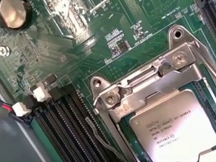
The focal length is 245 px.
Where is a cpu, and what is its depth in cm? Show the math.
Location: (175, 127)
Opposite edges: (145, 149), (207, 114)
Size in the image = √((207 - 145)² + (149 - 114)²) = 71 px
Actual size ≈ 4.3 cm
Depth = focal length · actual size / size in the image = 245 · 4.3 / 71 = 14.8 cm
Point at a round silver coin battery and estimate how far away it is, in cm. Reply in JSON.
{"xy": [13, 11], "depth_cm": 15.4}
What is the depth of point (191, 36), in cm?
13.6
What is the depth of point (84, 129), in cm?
17.1
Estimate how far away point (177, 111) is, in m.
0.14
